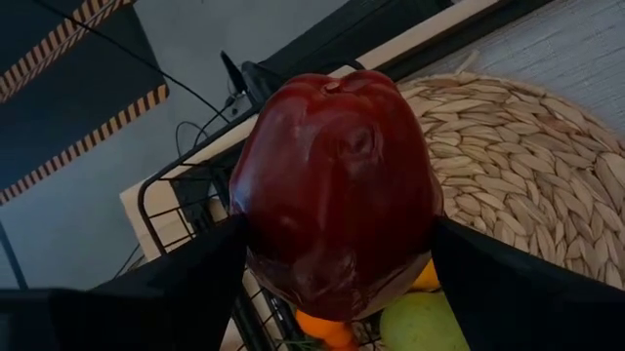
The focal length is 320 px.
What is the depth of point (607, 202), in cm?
27.7
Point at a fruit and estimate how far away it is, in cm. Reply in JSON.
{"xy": [337, 196], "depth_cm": 8.8}
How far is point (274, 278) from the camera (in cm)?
10.3
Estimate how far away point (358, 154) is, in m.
0.088
